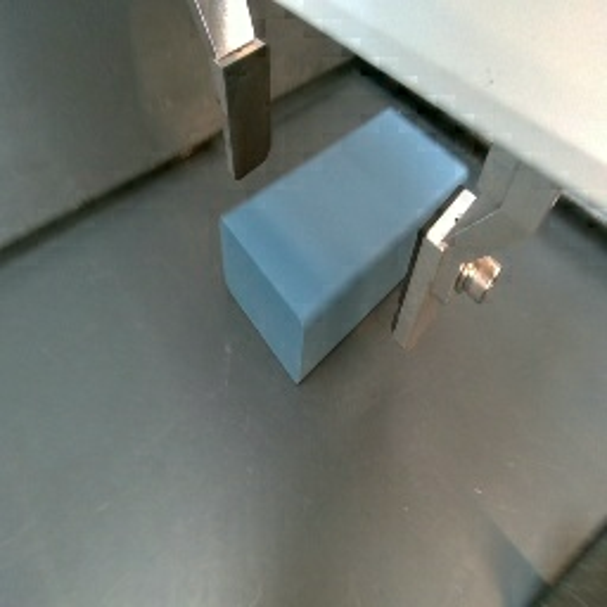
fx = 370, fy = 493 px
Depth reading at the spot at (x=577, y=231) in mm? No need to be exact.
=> 197 mm
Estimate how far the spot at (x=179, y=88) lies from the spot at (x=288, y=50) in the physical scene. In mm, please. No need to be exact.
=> 72 mm
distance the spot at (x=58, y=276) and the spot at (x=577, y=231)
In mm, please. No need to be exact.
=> 258 mm
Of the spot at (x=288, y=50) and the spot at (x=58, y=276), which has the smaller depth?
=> the spot at (x=58, y=276)
